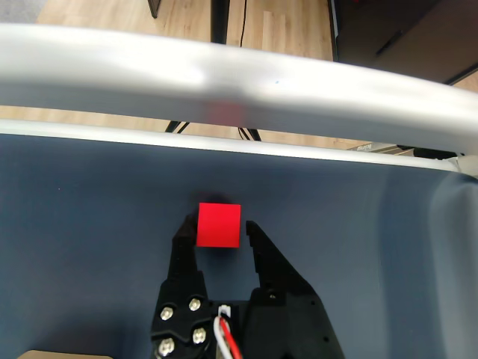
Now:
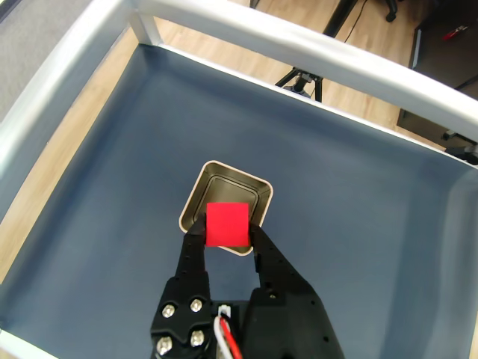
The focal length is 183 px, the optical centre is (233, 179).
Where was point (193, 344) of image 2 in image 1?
on the gripper
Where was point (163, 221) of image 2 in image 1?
out of view
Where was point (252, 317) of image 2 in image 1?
on the gripper
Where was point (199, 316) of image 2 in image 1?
on the gripper
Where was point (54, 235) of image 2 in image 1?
out of view
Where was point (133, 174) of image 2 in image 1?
out of view
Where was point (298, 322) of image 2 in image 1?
on the gripper
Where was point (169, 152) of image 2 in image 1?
out of view
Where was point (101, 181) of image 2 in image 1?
out of view
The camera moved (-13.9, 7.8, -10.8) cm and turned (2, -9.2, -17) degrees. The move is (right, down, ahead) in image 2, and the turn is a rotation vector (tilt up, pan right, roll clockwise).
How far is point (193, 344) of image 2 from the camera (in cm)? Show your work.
In image 1: it moves with the camera, so can't triangulate
Depth by eye ≈ 6.7 cm
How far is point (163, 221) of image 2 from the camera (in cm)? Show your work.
In image 1: out of view, so can't triangulate
Depth by eye ≈ 22.3 cm
